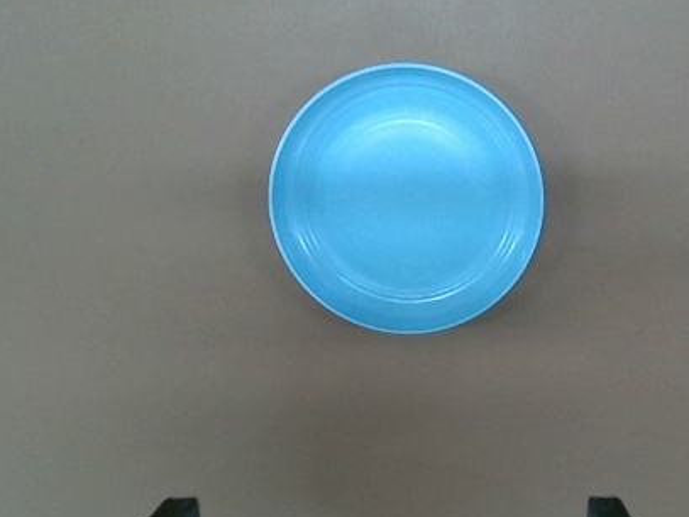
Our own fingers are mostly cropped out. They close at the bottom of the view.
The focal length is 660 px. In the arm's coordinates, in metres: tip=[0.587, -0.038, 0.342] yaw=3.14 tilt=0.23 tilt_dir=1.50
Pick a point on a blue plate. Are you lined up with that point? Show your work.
Blue plate: pixel (407, 192)
Going straight down, the gripper lands at: (429, 202)
Gap right in the image ~ -0.016 m
Gap up in the image ~ 0.008 m
Image right, in the arm's axes = (cos(yaw), sin(yaw)) = (cos(3.14), sin(3.14)) = (-1.000, 0.002)
Image up, in the arm's axes = (-sin(yaw), cos(yaw)) = (-0.002, -1.000)
Move = gap right * image right + gap up * image up = -0.016 * (-1.000, 0.002) + 0.008 * (-0.002, -1.000) = (0.016, -0.008) m
Target = tip + move = (0.587, -0.038) + (0.016, -0.008) = (0.603, -0.046) m
Length of the move = sqrt(0.016**2 + (-0.008)**2) = 0.018 m
Lined up (within 0.02 m)? 0.018 < 0.02, so yes
